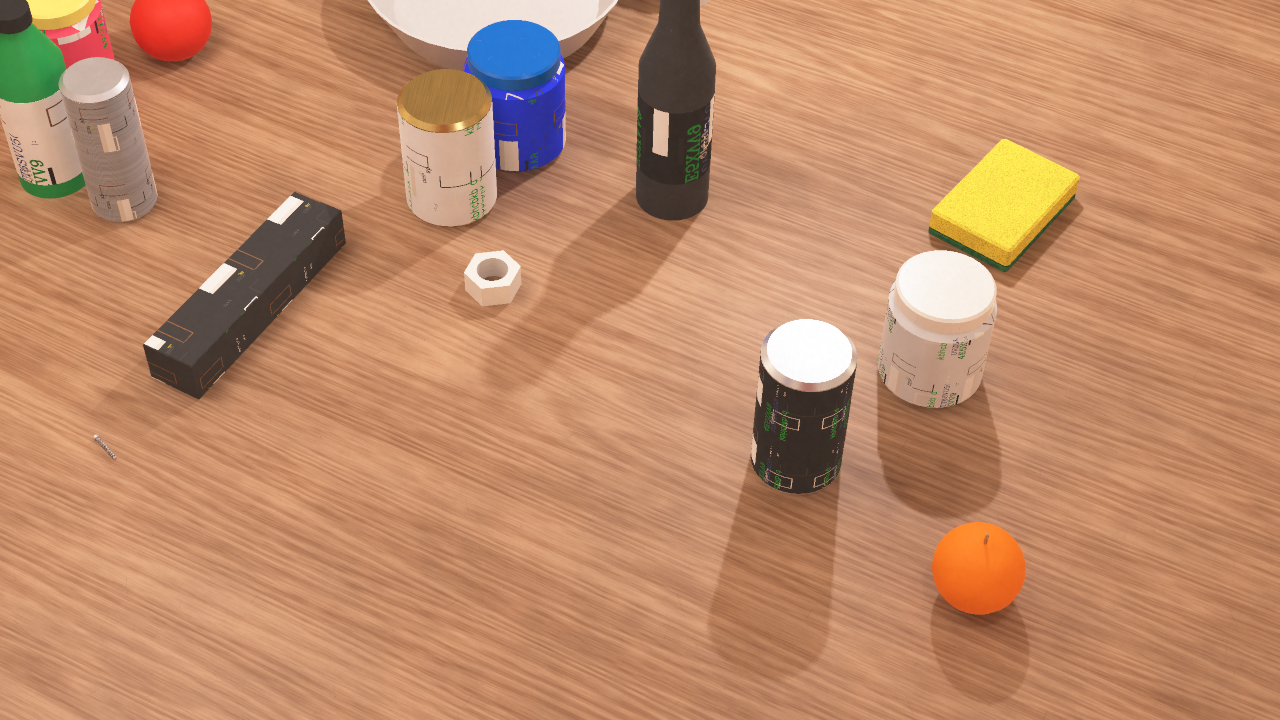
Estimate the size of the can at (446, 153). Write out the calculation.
Physical size ~ 12.5 cm
Endpoints: (442, 69), (451, 226)
Size in pixels = sqrt((451 - 442)**2 + (226 - 69)**2) = 157 px
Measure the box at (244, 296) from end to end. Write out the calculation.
Physical size ~ 19.5 cm
Endpoints: (161, 381), (333, 207)
Size in pixels = sqrt((333 - 161)**2 + (381 - 207)**2) = 245 px
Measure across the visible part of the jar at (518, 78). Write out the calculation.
Physical size ~ 12.1 cm
Endpoints: (500, 22), (547, 163)
Size in pixels = sqrt((547 - 500)**2 + (163 - 22)**2) = 149 px
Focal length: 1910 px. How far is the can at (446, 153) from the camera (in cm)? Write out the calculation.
Depth = focal length * physical size / size in pixels = 1910 * 12.5 / 157 = 152.1 cm
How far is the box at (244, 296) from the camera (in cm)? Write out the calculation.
Depth = focal length * physical size / size in pixels = 1910 * 19.5 / 245 = 152.0 cm
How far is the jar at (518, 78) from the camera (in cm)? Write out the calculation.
Depth = focal length * physical size / size in pixels = 1910 * 12.1 / 149 = 155.1 cm
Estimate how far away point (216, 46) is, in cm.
169.3
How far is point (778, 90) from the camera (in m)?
1.667
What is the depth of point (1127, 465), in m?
1.397
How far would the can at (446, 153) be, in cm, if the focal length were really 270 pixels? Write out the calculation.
Depth = focal length * physical size / size in pixels = 270 * 12.5 / 157 = 21.5 cm
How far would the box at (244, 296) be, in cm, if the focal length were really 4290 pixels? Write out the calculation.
Depth = focal length * physical size / size in pixels = 4290 * 19.5 / 245 = 341.4 cm
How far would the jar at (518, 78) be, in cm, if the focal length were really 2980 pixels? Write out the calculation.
Depth = focal length * physical size / size in pixels = 2980 * 12.1 / 149 = 242.0 cm
